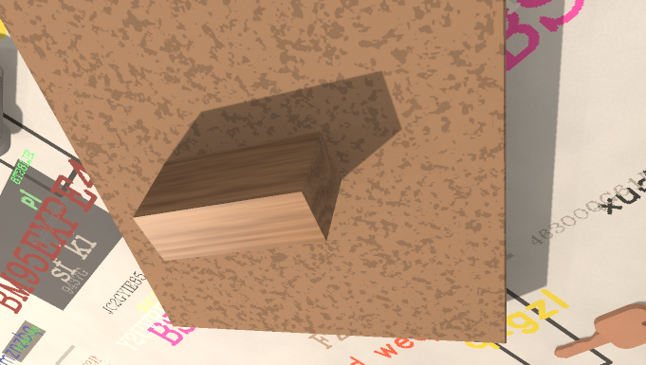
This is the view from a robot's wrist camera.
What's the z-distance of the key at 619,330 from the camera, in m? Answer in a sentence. From where the picture was taken, the key at 619,330 is about 0.29 m away.
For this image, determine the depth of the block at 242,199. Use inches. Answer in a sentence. The camera is separated from the block at 242,199 by 8 in.
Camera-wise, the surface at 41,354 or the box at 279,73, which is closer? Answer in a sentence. Looking at the surface at 41,354 and the box at 279,73, what sits nearer the lens is the box at 279,73.
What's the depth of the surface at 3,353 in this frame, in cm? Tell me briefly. The surface at 3,353 sits 44 cm from the camera.
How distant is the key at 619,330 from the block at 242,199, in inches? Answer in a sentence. The key at 619,330 lies at a distance from the block at 242,199 of about 8 in.
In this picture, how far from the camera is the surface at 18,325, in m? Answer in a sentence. The range from the camera to the surface at 18,325 is 0.41 m.
